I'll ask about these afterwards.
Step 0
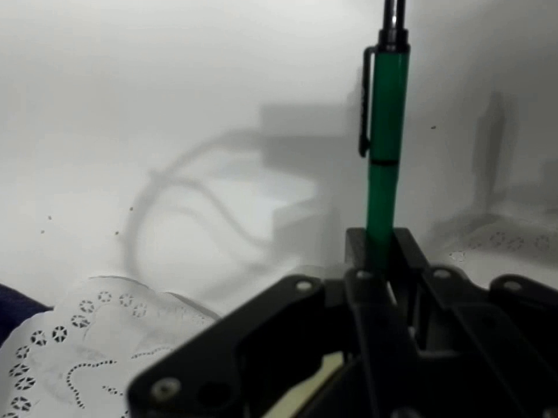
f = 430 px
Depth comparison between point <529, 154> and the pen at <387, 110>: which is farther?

Point <529, 154> is deeper.

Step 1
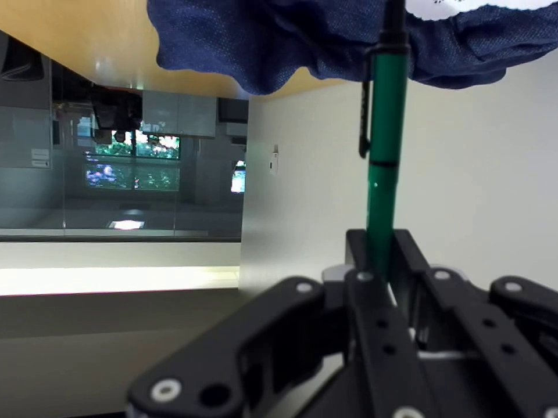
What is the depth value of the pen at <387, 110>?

5.4 inches from the camera.

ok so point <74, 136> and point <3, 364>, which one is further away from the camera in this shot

It would be point <74, 136>.

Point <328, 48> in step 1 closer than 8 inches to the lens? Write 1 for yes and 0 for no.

0

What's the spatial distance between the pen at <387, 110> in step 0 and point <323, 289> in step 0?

About 2.5 inches.

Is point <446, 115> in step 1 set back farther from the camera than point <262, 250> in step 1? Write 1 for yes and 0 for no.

0

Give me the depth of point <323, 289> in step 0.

Estimated at 4.8 inches.

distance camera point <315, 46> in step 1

19.4 inches, roughly.

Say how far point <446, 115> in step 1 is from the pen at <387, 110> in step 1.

approx 32.1 inches

